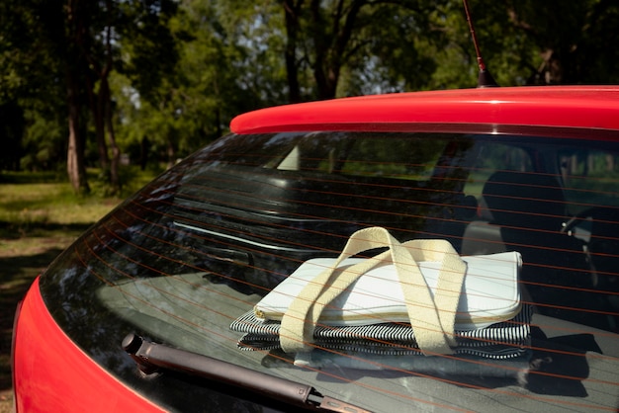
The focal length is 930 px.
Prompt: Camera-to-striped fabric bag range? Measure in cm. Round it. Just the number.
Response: 116

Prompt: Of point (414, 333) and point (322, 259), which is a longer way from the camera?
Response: point (322, 259)

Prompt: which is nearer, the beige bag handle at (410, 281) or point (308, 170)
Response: beige bag handle at (410, 281)

